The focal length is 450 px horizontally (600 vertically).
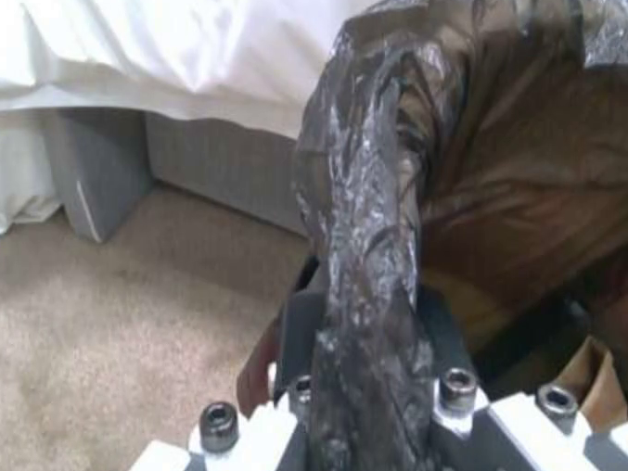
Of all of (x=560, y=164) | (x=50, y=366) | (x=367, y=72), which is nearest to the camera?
(x=367, y=72)

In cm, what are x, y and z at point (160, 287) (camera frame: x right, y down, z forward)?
(-22.5, 5.8, 66.6)

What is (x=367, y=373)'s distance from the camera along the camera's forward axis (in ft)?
0.318

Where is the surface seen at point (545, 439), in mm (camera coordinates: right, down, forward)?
(42, 28, 79)

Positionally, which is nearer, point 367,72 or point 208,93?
point 367,72

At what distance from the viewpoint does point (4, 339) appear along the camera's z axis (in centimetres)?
61.5

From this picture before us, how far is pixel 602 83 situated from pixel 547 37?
2.6 centimetres

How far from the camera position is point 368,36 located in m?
0.131

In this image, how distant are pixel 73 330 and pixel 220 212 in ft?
0.848

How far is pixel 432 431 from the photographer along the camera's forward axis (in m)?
0.096

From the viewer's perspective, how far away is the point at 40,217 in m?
0.721

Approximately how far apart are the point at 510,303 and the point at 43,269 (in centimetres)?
69.8

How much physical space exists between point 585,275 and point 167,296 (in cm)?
56.8

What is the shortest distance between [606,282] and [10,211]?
75.5 cm

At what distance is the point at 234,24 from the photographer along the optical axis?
39.0cm

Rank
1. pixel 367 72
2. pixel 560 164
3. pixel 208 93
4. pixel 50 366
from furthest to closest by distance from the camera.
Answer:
pixel 50 366
pixel 208 93
pixel 560 164
pixel 367 72

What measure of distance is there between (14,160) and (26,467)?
12.04 inches

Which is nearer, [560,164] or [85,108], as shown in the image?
[560,164]

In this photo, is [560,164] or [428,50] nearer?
[428,50]

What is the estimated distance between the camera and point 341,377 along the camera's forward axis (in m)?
0.100

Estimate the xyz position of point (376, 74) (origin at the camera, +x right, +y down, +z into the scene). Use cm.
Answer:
(1.6, -3.1, 11.8)

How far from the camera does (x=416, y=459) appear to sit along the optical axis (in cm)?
9.1

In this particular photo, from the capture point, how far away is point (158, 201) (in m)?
0.769
